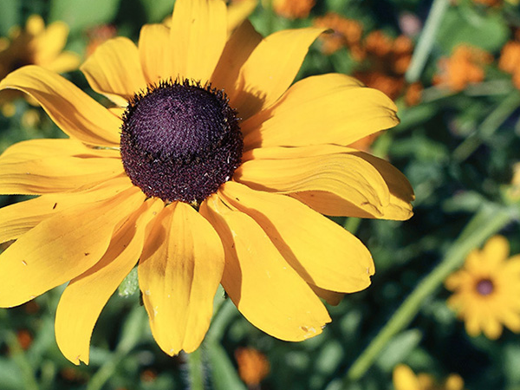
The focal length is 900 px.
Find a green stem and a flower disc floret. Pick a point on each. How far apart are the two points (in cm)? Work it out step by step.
Green stem: pixel (432, 282), depth: about 20.6 cm
Flower disc floret: pixel (180, 141), depth: about 15.1 cm
Difference across the image: about 6.2 cm
Depth difference = 20.6 - 15.1 = 5.5 cm
Distance = sqrt(difference across the image^2 + depth difference^2) = sqrt(6.2^2 + 5.5^2) = 8.3 cm
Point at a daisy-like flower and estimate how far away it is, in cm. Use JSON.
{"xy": [190, 184], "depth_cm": 15.4}
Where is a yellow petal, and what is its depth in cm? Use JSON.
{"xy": [42, 171], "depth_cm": 16.1}
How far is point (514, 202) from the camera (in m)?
0.204
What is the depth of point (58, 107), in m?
0.162
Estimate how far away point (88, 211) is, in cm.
15.3
